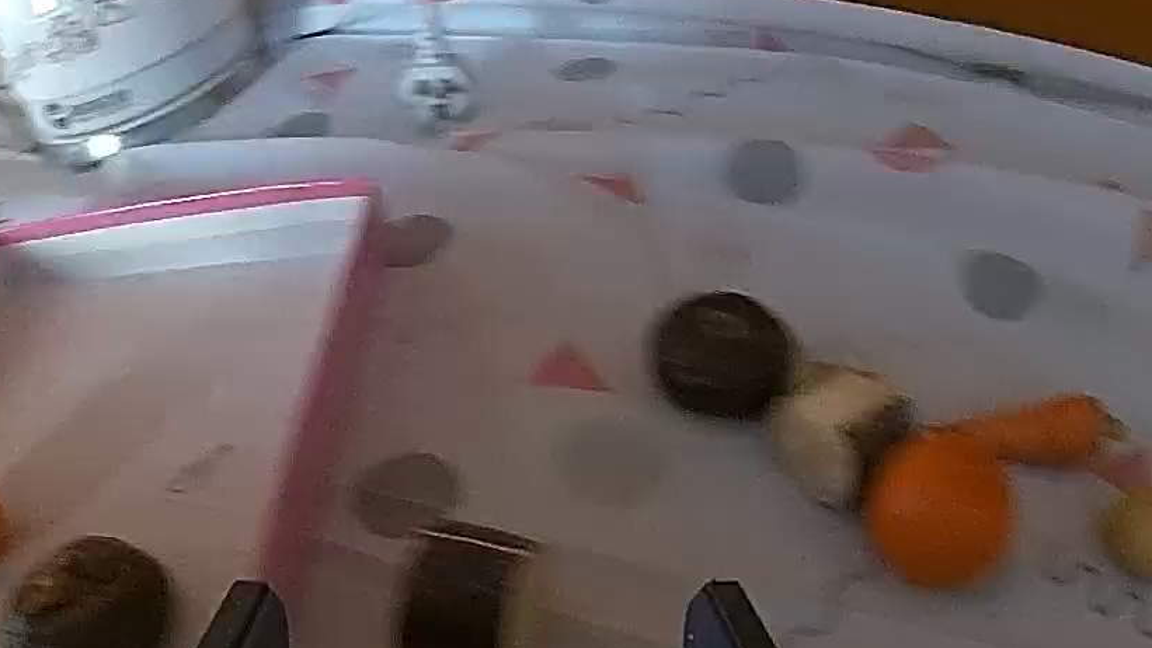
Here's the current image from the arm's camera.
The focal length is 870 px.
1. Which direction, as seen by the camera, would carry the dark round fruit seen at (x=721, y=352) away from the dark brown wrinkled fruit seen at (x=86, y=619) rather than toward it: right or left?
right
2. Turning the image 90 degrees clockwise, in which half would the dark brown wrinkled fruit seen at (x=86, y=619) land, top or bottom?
top
